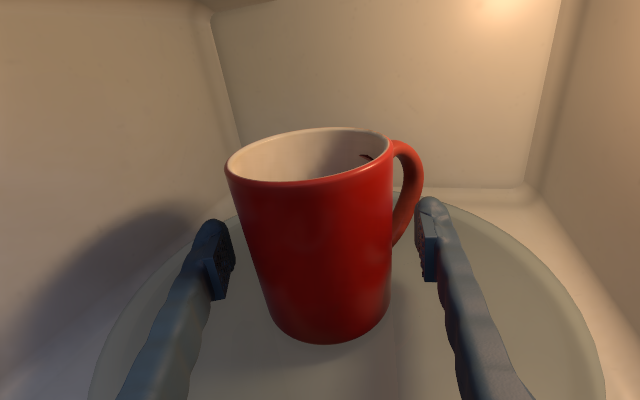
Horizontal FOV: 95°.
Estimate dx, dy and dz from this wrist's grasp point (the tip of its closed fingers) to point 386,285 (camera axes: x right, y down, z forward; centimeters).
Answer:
(3.4, 2.5, -2.1)

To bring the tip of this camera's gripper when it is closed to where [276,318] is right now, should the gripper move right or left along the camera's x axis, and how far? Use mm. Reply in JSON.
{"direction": "left", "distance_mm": 24}

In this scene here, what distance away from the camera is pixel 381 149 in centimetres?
14.6

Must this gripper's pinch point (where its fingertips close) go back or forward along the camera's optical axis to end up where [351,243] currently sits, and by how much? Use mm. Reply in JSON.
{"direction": "back", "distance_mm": 52}

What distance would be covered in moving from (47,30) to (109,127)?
0.199ft

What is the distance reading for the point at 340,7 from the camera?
0.25 m

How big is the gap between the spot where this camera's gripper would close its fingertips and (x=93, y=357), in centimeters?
15.8

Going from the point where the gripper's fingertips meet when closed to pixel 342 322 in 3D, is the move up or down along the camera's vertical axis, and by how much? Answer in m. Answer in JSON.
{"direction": "down", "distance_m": 0.040}

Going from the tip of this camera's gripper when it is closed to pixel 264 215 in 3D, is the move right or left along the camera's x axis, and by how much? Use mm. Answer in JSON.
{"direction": "left", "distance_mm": 23}

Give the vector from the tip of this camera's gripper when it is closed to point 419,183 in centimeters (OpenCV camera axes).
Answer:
(6.1, -3.0, 0.8)

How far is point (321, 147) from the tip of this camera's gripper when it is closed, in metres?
0.05

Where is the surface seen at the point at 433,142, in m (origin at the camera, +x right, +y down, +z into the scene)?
(0.105, -0.053, 0.275)

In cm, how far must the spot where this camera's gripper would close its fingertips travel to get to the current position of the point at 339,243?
5.5

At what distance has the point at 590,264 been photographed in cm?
17.6

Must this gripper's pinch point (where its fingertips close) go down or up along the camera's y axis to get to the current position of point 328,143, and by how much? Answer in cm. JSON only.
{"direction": "up", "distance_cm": 5.3}

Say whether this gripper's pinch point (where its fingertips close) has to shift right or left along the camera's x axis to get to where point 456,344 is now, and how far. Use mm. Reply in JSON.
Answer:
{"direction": "right", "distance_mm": 41}

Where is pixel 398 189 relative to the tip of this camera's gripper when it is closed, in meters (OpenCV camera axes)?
(0.080, -0.030, 0.129)

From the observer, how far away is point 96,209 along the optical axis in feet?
0.66

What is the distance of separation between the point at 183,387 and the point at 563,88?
29.0 centimetres

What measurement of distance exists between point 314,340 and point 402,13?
24.5 centimetres
